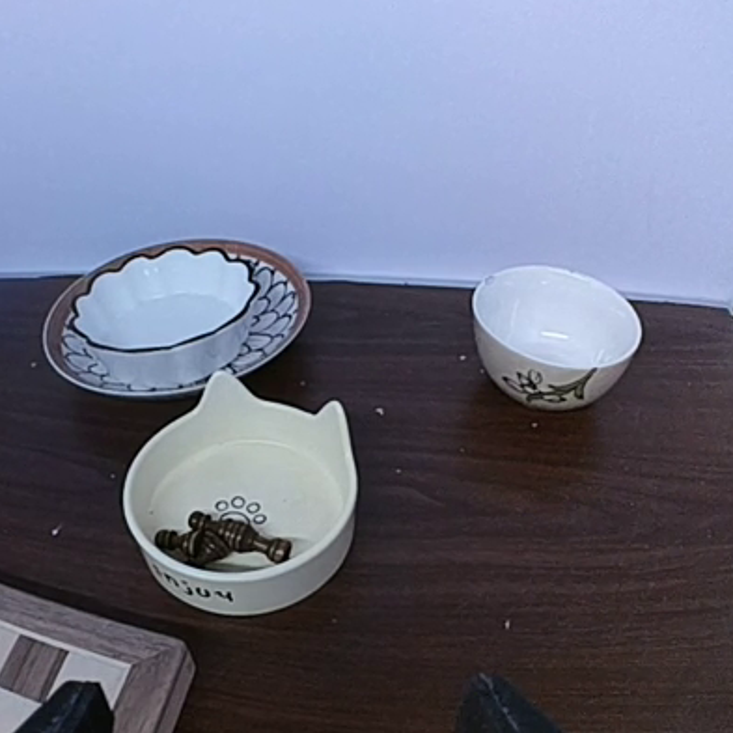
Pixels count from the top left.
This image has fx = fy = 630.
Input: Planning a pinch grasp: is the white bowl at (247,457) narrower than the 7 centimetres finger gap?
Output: no
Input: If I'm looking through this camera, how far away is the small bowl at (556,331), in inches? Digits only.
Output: 17.0
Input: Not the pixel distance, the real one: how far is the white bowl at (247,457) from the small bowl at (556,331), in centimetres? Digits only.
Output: 24.3
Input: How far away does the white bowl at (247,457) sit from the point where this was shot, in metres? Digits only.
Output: 0.386
